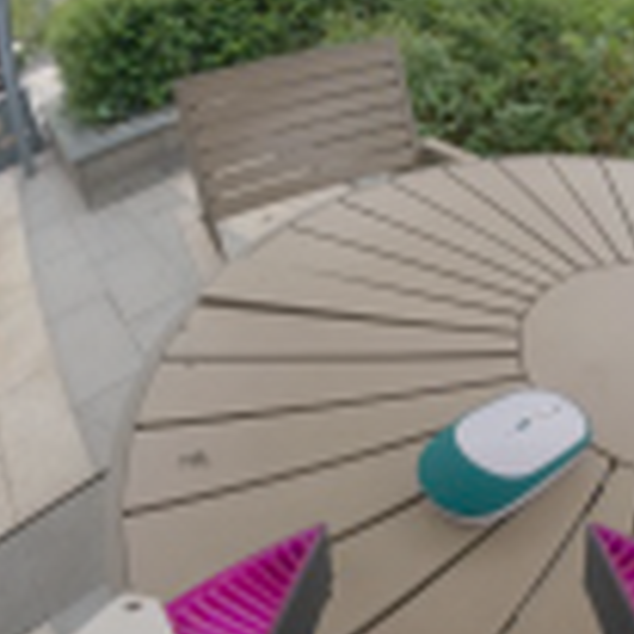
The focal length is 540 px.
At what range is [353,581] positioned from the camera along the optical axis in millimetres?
240

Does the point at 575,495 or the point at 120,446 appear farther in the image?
the point at 120,446

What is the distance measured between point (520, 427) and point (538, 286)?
0.592 feet

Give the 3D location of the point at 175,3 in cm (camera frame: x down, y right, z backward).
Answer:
(-178.7, -95.1, -267.7)

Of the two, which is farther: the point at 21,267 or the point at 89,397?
the point at 21,267

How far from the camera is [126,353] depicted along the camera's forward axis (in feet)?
5.63

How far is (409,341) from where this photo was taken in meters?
0.38

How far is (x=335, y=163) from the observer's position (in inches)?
40.67

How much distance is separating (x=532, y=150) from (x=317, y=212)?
1.76m

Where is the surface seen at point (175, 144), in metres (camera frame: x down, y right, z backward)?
(-0.930, -0.825, -2.811)

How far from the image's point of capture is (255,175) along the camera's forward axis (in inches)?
39.15

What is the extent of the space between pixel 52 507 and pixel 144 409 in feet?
3.95

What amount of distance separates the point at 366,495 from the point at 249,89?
87.3 cm

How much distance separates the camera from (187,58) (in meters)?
2.92

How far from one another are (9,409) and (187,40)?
2.28 metres

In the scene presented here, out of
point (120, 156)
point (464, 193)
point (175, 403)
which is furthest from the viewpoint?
point (120, 156)

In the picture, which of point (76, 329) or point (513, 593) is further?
point (76, 329)

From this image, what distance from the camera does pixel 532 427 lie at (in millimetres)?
264

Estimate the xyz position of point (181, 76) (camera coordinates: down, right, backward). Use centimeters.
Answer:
(-142.2, -90.0, -297.6)

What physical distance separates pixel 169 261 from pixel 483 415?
2020mm

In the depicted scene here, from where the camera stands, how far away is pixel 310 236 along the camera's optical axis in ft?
1.74

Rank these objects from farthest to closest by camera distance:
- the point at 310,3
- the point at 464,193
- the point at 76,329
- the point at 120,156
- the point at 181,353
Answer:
the point at 310,3 → the point at 120,156 → the point at 76,329 → the point at 464,193 → the point at 181,353

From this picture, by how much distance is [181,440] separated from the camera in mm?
338
